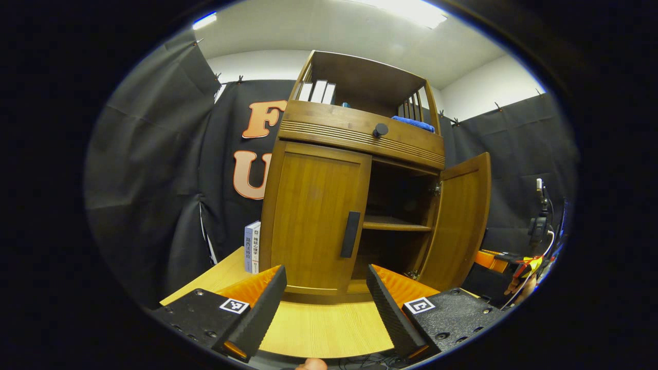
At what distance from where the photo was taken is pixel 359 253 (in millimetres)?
853

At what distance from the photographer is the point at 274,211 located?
416 millimetres

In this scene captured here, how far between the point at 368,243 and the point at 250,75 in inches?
65.34

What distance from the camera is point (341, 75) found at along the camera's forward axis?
0.69 meters

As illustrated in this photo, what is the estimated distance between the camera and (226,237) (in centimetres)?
92.1

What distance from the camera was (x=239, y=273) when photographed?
0.54m

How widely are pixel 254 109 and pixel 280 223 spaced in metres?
0.91

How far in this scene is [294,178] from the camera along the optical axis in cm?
43.2

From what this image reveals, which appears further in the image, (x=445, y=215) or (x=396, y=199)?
(x=396, y=199)

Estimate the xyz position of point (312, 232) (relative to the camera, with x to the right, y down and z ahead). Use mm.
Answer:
(-44, 141, 436)

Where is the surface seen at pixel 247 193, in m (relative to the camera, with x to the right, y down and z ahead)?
(-0.483, 0.045, 0.901)

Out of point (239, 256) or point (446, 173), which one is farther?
point (239, 256)

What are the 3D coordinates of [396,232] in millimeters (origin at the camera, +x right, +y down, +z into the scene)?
(340, 257, 746)

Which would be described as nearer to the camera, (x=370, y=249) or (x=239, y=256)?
(x=239, y=256)

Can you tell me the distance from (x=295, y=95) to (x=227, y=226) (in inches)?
37.81

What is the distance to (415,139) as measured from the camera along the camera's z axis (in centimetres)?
47.4

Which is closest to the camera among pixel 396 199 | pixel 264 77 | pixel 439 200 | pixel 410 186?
pixel 439 200

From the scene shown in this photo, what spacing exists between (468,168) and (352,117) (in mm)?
391

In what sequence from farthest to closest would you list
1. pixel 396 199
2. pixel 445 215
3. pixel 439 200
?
pixel 396 199 → pixel 439 200 → pixel 445 215

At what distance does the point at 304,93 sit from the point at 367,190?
1.568ft

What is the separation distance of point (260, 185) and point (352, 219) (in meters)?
0.67

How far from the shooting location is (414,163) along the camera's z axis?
47.5cm

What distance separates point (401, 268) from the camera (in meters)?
0.61
